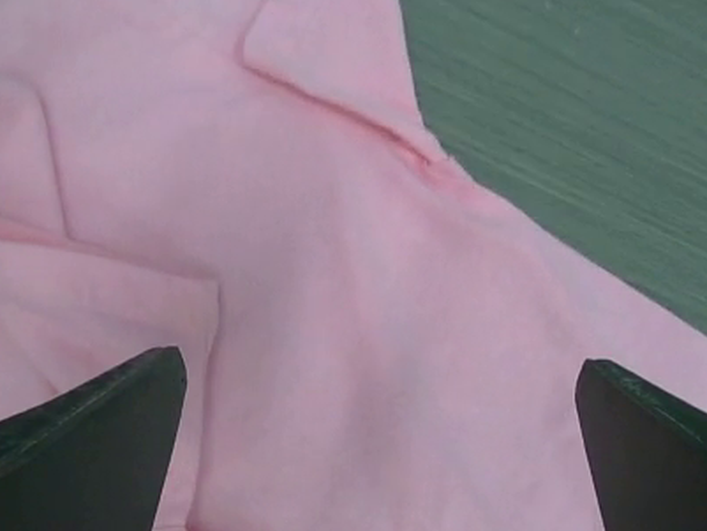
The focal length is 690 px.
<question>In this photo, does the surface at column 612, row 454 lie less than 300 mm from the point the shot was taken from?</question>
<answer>Yes</answer>
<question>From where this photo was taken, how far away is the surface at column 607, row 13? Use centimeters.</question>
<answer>Roughly 38.7 cm</answer>
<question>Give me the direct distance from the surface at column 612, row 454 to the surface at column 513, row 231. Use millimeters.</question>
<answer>Roughly 220 mm</answer>
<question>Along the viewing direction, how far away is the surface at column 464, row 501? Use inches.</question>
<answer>Roughly 11.9 in</answer>
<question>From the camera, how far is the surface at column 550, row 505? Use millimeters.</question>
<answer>Roughly 309 mm</answer>
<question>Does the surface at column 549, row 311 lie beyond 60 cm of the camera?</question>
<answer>No</answer>
